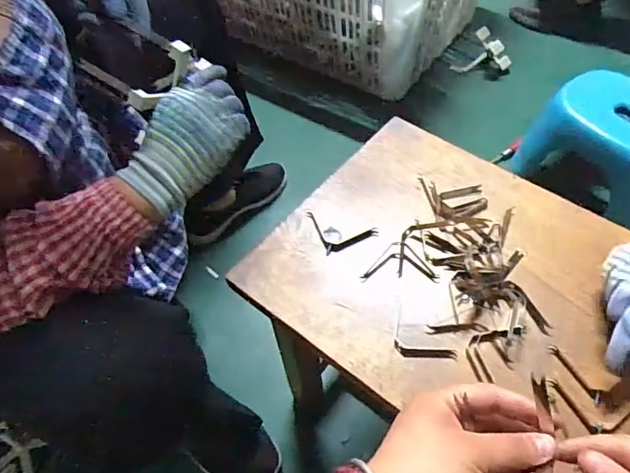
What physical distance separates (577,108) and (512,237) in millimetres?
577

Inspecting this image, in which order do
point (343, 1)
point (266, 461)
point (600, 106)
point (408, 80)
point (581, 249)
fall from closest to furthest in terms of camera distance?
point (581, 249)
point (266, 461)
point (600, 106)
point (343, 1)
point (408, 80)

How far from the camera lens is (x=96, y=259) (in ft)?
1.45

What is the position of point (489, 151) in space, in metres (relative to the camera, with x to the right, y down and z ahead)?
(0.446, -0.217, 1.232)

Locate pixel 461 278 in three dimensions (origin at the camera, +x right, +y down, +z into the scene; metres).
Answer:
(0.142, 0.041, 0.466)

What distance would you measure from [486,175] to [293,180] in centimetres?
70.1

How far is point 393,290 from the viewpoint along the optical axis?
1.532ft

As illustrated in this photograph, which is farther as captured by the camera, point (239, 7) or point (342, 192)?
point (239, 7)

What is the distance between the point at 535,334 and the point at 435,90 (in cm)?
90.1

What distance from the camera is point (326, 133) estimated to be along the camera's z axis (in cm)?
123.4

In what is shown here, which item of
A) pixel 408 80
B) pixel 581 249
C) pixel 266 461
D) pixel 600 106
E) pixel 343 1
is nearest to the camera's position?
pixel 581 249

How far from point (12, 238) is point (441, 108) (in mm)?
1028

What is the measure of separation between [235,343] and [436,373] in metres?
0.56

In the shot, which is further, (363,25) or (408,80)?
(408,80)

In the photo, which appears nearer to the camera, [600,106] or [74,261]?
[74,261]

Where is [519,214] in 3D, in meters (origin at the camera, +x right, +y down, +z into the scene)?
(0.215, -0.023, 0.504)

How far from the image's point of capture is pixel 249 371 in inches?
36.43

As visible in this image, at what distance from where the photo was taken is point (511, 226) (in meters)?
0.50

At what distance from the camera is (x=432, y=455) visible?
28.5 centimetres

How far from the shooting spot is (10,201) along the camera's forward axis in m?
0.46

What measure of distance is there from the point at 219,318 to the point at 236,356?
0.08 meters

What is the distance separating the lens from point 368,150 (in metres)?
0.57

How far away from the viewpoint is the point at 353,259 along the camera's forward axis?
490 mm
